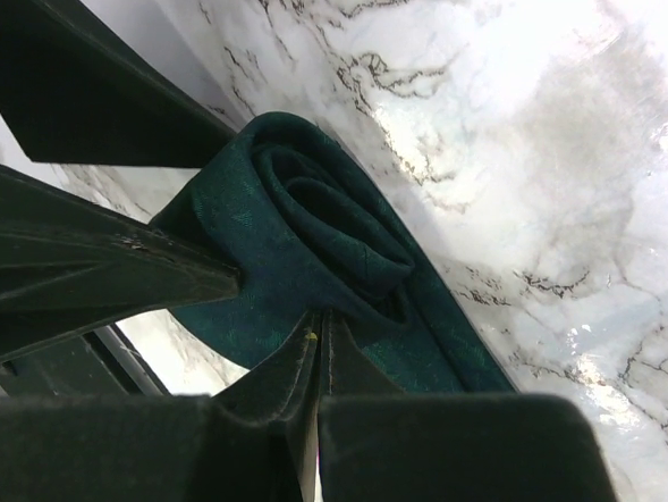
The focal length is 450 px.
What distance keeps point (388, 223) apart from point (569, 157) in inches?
2.32

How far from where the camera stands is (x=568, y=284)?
5.49 inches

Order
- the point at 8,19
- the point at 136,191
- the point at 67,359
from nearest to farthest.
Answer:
1. the point at 8,19
2. the point at 136,191
3. the point at 67,359

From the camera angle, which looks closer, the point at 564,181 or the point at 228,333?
the point at 564,181

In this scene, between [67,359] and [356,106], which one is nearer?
[356,106]

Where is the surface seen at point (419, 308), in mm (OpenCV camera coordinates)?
(31, 21, 160)

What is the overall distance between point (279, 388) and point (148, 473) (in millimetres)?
53

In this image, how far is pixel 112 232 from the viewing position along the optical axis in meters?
0.105

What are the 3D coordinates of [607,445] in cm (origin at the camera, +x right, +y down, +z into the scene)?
(9.6, 6.8, 15.1)

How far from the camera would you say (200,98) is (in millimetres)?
177

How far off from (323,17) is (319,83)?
2.0cm

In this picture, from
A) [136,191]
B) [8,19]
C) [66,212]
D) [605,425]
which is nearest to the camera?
[66,212]

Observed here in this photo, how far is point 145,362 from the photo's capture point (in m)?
0.253

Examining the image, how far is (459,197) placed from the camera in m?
0.145

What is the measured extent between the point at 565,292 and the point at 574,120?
53mm

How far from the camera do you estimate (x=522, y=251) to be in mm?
142

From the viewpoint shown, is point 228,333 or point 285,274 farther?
point 228,333

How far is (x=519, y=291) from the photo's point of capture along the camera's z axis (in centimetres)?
14.7

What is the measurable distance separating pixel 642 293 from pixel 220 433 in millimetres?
139

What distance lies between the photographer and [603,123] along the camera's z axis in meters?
0.122

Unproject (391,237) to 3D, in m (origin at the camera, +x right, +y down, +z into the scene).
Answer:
(0.019, -0.004, 0.146)

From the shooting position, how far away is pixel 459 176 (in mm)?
143
